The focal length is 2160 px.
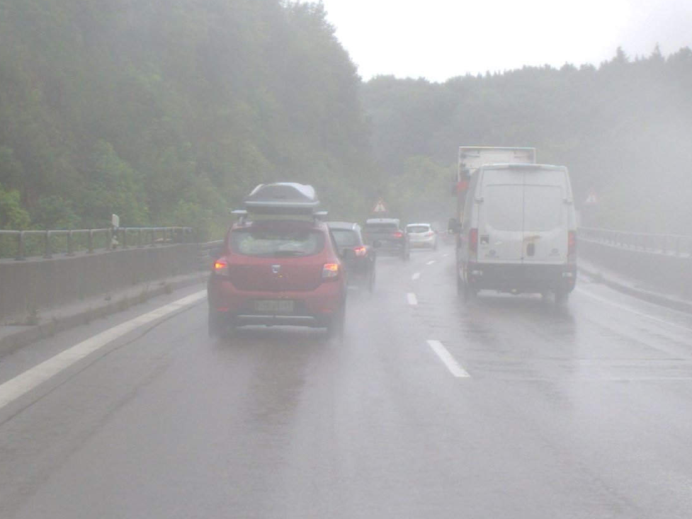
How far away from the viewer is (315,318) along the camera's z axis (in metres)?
26.0

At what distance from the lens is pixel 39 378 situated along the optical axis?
64.8 ft

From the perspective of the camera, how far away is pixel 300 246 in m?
26.1

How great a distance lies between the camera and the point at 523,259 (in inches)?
1497

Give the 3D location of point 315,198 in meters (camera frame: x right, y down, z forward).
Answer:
(-0.37, -0.74, 26.09)

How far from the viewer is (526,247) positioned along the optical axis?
38.1 meters

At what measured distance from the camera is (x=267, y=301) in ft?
84.7

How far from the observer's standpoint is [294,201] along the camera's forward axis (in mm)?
26066

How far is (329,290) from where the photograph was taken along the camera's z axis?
25.9 m

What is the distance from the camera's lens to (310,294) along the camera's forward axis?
25.9 m
